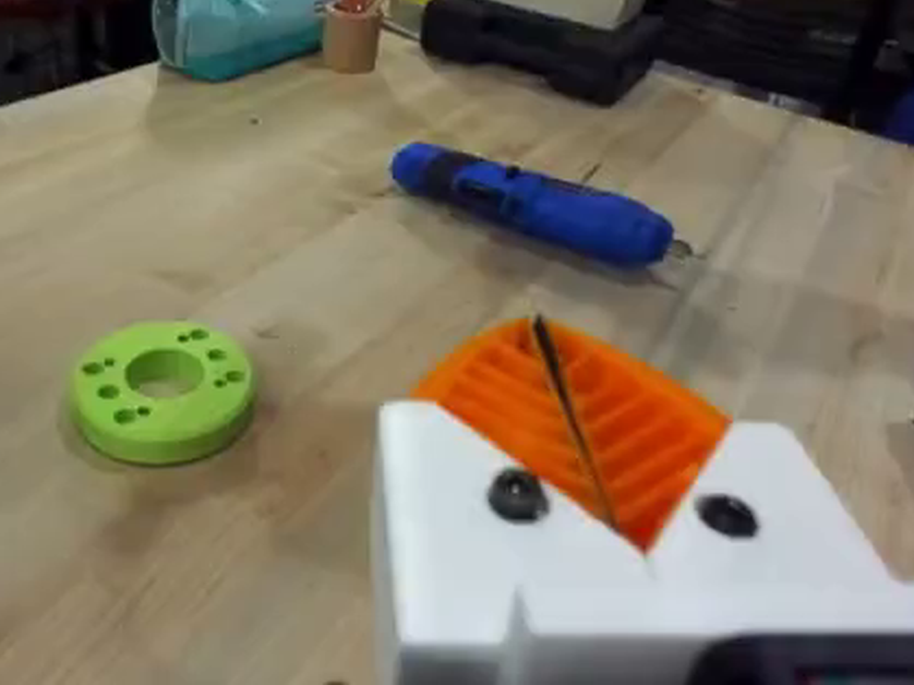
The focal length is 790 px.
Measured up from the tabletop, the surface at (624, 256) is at 1.8 centimeters.
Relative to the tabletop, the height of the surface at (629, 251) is 2.2 centimeters.
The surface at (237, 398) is 2.1 centimeters above the tabletop.
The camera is 28.2 centimeters above the tabletop.
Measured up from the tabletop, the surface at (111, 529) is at 0.0 centimeters.
